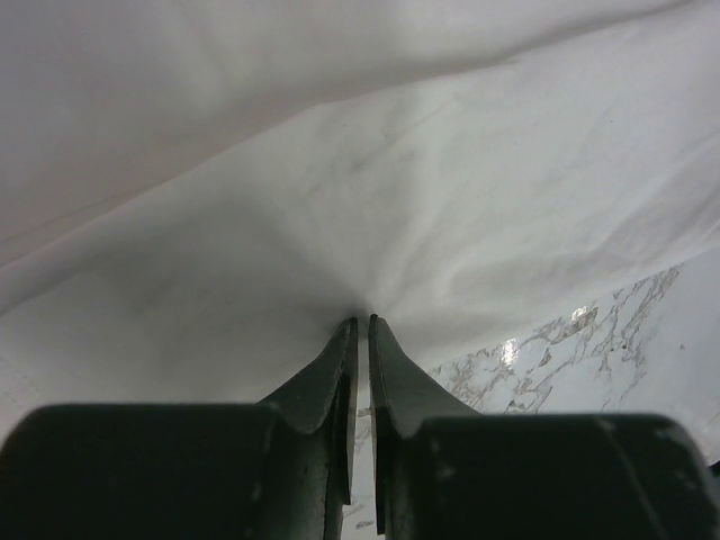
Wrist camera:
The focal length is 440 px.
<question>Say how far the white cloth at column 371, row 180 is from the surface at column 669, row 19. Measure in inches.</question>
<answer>approximately 4.1 in</answer>
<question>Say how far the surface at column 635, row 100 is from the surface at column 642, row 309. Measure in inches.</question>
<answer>approximately 4.7 in</answer>
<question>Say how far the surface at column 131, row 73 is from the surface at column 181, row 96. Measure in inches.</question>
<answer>approximately 0.4 in</answer>
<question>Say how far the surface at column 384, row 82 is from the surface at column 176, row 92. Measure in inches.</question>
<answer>approximately 1.9 in</answer>
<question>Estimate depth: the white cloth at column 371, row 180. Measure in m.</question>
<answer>approximately 0.124 m</answer>
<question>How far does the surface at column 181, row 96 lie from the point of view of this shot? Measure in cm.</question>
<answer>approximately 9.7 cm</answer>
